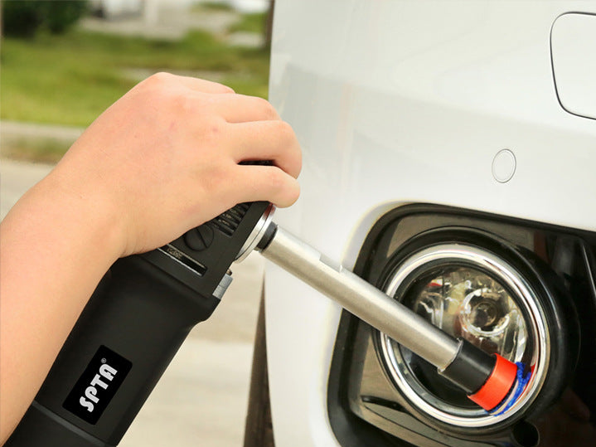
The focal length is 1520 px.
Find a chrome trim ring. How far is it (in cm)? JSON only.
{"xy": [516, 293], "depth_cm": 96.5}
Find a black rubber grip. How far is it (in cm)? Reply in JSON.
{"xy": [470, 367], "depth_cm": 96.1}
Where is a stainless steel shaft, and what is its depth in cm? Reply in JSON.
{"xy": [361, 299], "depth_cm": 93.2}
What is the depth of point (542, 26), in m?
0.926
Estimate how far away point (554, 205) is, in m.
0.922
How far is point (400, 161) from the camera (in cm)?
98.3
